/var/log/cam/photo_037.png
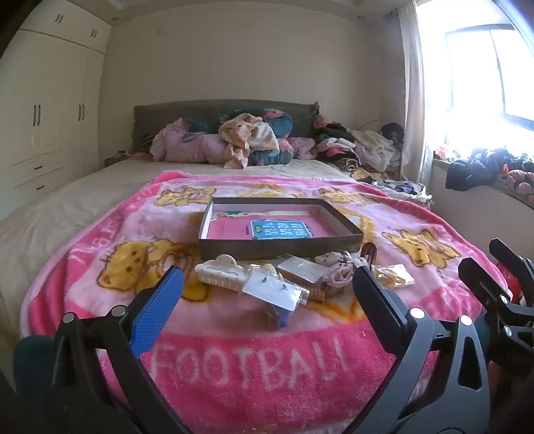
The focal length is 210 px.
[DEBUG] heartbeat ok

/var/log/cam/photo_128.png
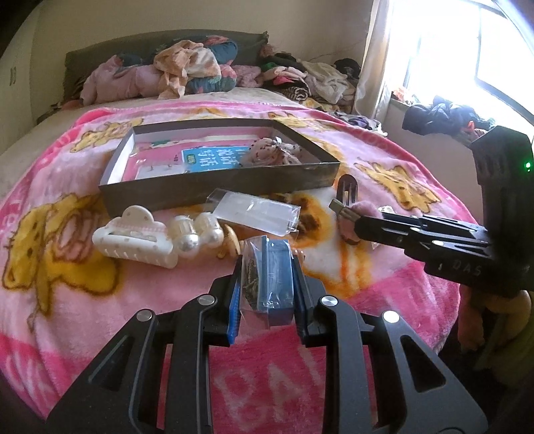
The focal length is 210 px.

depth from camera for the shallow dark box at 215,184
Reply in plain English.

Depth: 20.7 cm.

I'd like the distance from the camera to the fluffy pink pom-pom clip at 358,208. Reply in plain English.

About 15.9 cm from the camera.

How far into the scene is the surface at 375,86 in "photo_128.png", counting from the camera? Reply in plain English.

The surface at 375,86 in "photo_128.png" sits about 143.3 cm away.

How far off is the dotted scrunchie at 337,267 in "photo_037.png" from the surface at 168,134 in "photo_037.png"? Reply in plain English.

I'd say 183.3 cm.

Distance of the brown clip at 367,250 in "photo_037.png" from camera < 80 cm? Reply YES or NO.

YES

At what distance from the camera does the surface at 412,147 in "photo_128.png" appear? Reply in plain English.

It's roughly 135.3 cm from the lens.

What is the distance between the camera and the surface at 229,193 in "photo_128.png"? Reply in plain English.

It's roughly 20.6 cm from the lens.

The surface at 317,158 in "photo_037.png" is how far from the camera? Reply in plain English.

Approximately 193.4 cm.

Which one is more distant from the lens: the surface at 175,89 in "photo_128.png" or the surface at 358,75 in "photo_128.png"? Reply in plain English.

The surface at 358,75 in "photo_128.png" lies farther out.

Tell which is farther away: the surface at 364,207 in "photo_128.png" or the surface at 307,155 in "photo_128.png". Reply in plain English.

I think the surface at 307,155 in "photo_128.png".

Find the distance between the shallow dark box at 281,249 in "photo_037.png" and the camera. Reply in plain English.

Approximately 33.4 cm.

